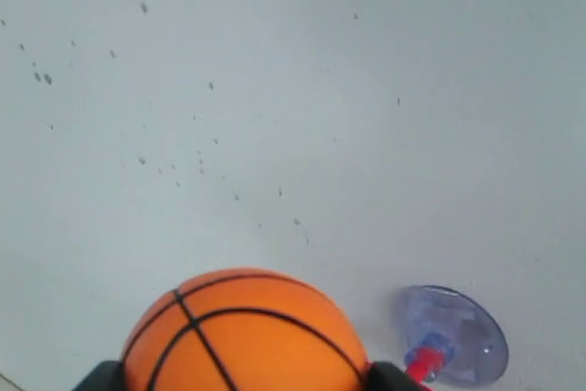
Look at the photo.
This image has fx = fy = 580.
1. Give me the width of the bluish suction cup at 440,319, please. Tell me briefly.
About 1.4 in across.
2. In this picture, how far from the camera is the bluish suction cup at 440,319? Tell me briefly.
I'd say 7.8 in.
